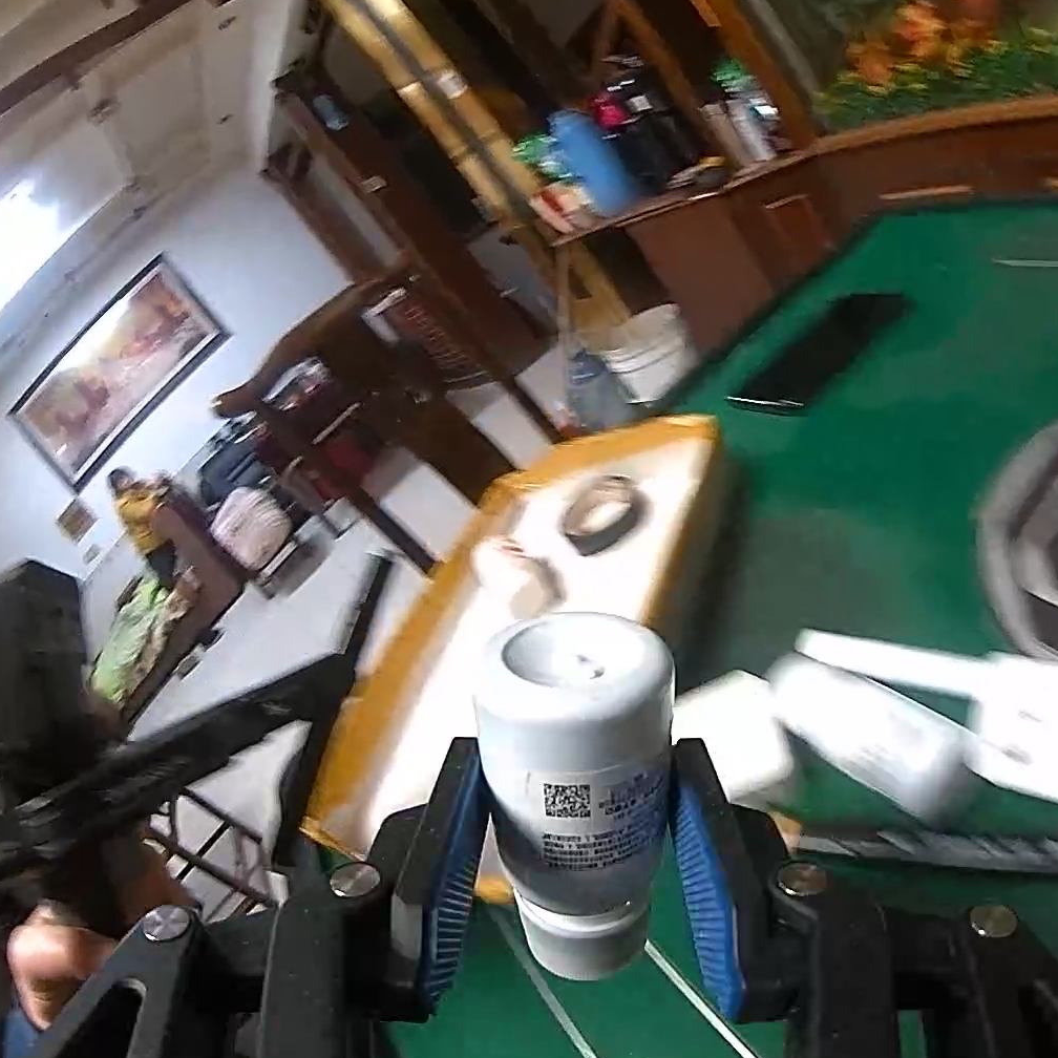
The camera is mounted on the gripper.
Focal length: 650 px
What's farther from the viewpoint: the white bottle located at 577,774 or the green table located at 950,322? green table
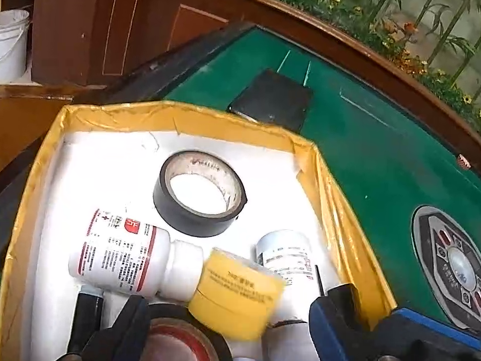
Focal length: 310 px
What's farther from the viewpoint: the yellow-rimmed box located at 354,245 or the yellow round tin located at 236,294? yellow-rimmed box
